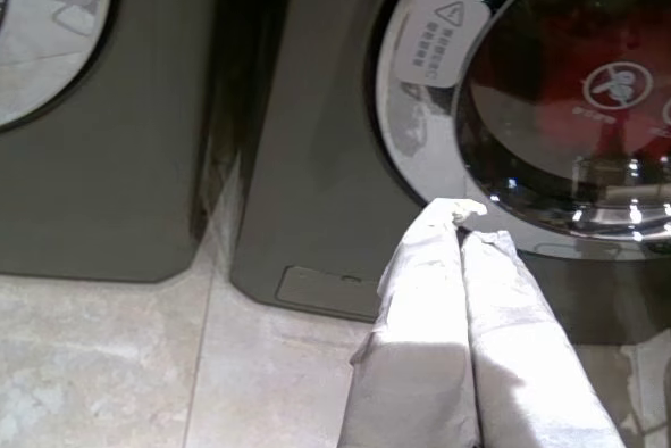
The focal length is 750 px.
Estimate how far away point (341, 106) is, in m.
0.646
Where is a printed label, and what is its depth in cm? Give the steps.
Pixel: (449, 17)
Opposite edges: (406, 21), (469, 52)
Size in pixels = sqrt((469 - 406)^2 + (52 - 21)^2) = 70 px
True size: about 5.4 cm
Distance from the camera = focal length * true size / size in pixels = 750 * 5.4 / 70 = 57.9 cm
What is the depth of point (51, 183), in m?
0.776
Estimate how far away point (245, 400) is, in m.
1.002
